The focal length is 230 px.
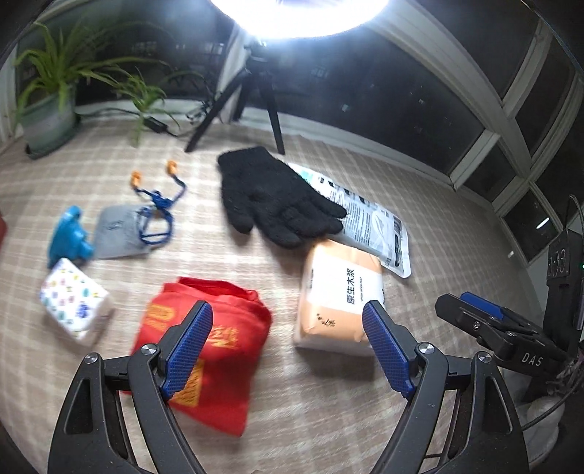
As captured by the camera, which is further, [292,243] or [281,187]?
[281,187]

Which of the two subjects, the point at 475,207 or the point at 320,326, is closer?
the point at 320,326

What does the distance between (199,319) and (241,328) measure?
0.056 meters

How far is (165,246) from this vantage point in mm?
212

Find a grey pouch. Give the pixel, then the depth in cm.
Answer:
[116, 231], 18.9 cm

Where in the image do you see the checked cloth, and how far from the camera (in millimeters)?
(292, 419), 152 millimeters

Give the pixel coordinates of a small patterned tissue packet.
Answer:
(74, 301)

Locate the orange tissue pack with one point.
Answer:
[338, 302]

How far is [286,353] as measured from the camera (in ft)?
0.623

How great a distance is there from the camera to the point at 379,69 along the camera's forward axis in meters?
0.379

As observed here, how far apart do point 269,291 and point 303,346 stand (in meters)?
0.066

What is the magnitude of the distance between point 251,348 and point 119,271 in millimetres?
153

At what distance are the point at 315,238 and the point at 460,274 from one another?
14.86 inches

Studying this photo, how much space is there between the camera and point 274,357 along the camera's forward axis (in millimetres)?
184

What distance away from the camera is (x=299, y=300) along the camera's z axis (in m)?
0.216

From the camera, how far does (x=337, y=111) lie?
0.480 metres

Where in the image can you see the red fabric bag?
[211,342]

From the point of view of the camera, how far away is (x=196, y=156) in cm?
31.3

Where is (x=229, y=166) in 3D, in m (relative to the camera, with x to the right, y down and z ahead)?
(-0.080, -0.104, 0.290)

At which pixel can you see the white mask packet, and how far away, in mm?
(368, 218), 315 mm

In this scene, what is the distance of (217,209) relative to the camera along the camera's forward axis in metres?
0.266

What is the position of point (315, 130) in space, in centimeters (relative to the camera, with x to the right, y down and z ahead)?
(6.9, -26.9, 49.1)

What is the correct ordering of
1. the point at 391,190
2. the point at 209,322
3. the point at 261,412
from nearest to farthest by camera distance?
the point at 209,322 → the point at 261,412 → the point at 391,190
